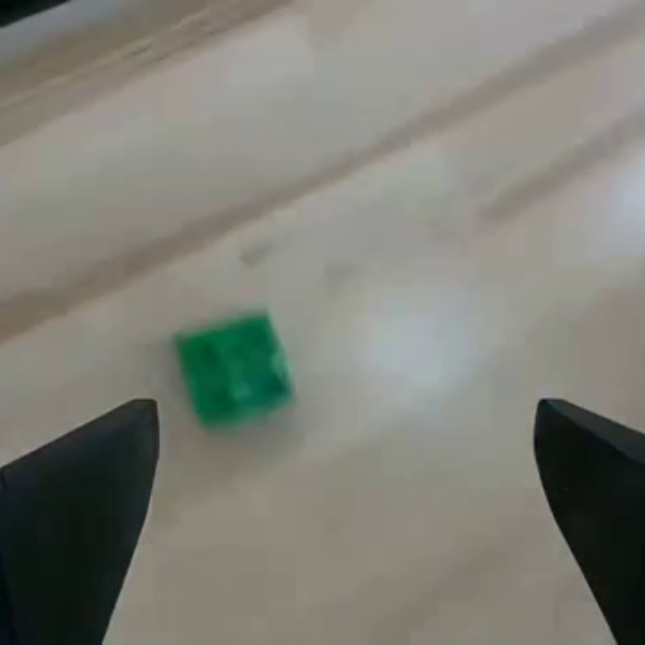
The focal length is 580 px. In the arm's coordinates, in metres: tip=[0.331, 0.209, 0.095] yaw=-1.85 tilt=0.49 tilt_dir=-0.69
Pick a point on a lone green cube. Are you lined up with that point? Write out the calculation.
Lone green cube: pixel (237, 369)
Going straight down, the gripper lands at: (275, 408)
Error right in the picture ≈ -0.013 m
Error up in the picture ≈ 0.013 m
Picture right, in the arm's axes = (cos(yaw), sin(yaw)) = (cos(-1.85), sin(-1.85)) = (-0.276, -0.961)
Picture up, in the arm's axes = (-sin(yaw), cos(yaw)) = (0.961, -0.276)
Move = error right × picture right + error up × picture up = -0.013 × (-0.276, -0.961) + 0.013 × (0.961, -0.276) = (0.016, 0.009) m
New position = tip + move = (0.331, 0.209) + (0.016, 0.009) = (0.347, 0.218) m
Length of the move = √(0.016² + 0.009²) = 0.018 m
Lined up (within 0.02 m)? 0.018 < 0.02, so yes
